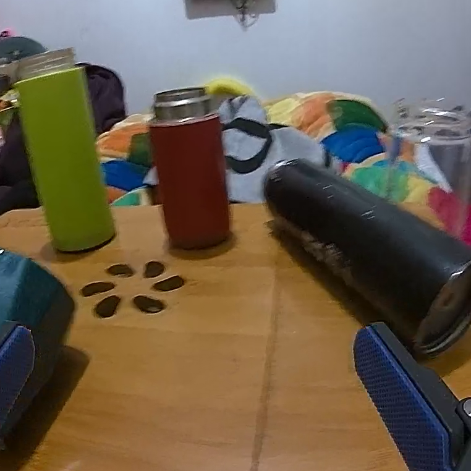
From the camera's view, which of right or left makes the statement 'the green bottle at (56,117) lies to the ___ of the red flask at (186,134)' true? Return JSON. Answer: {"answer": "left"}
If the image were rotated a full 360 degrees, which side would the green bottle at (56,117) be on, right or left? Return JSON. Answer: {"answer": "left"}
